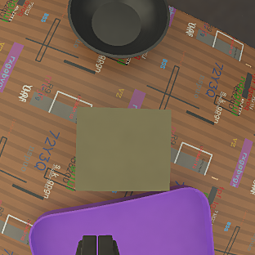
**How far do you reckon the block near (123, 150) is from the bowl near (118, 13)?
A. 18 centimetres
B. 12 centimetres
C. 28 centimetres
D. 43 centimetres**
A.

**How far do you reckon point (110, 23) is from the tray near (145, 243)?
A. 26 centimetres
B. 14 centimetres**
A.

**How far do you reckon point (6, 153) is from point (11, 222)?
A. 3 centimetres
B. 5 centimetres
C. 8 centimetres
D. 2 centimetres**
C.

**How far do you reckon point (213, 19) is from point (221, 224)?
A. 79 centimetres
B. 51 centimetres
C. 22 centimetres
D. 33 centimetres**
B.

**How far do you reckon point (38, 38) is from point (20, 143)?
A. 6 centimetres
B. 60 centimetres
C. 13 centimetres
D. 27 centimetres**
C.

